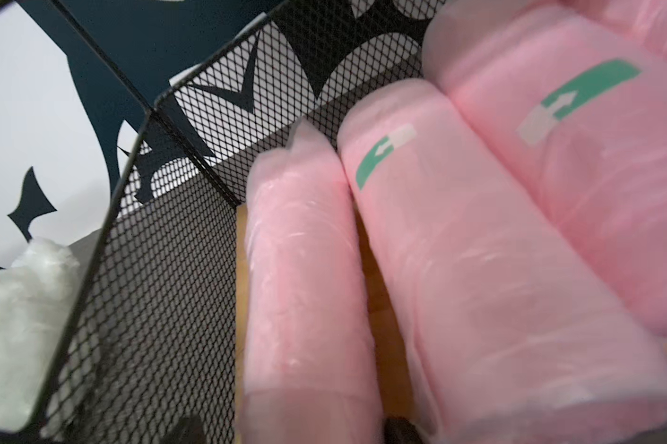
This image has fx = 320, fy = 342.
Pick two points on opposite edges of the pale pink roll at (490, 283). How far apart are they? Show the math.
True size ≈ 4.8 cm
Edge pixels: (407, 355), (554, 229)
Apparent size = √((554 − 407)² + (355 − 229)²) = 194 px
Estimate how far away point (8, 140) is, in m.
0.33
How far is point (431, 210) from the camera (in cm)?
9.5
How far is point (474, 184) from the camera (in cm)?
9.2
